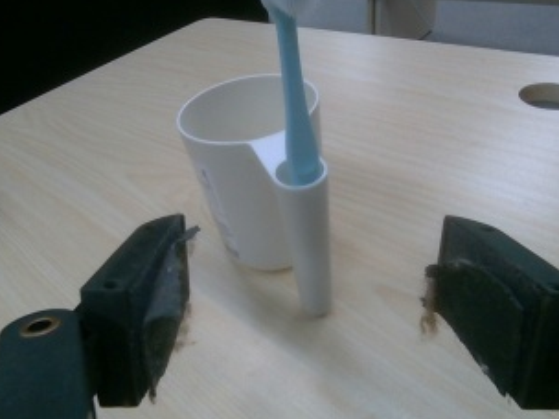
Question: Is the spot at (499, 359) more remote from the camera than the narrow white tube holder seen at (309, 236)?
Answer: no

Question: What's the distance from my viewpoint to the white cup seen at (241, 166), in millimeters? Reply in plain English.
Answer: Seen from the camera, the white cup seen at (241, 166) lies at a depth of 188mm.

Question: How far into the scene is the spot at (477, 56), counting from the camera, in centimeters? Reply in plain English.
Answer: In camera coordinates, the spot at (477, 56) has a depth of 41.9cm.

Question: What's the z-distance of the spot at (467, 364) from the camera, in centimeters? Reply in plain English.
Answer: Looking through the camera, the spot at (467, 364) is about 19.2cm away.

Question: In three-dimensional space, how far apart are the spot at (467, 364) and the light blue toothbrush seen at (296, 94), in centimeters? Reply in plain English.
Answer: The segment joining the spot at (467, 364) and the light blue toothbrush seen at (296, 94) has a length of 15.3cm.

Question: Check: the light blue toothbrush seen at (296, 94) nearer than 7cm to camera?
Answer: no

